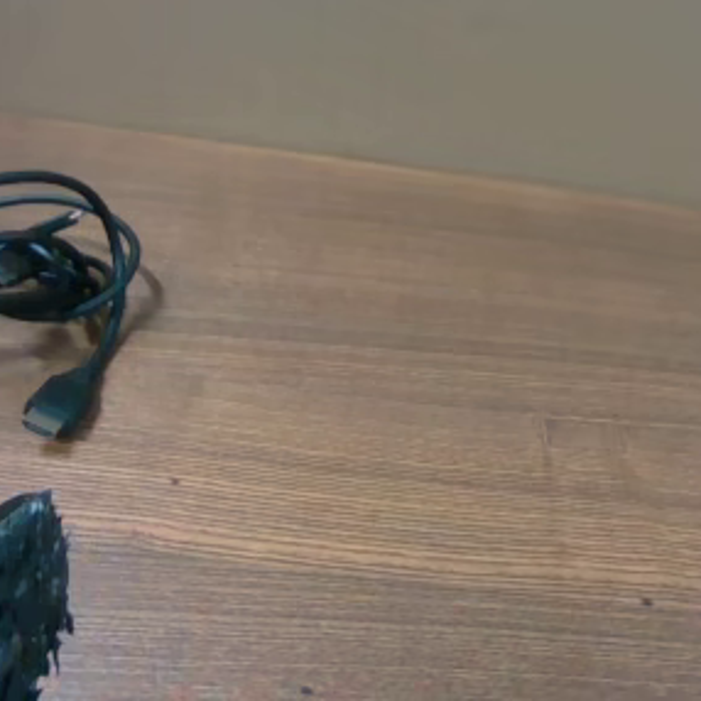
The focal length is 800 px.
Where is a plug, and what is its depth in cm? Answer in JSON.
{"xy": [57, 405], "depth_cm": 32.8}
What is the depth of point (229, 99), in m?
0.60
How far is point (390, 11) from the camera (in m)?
0.57
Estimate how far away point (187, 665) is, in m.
0.25
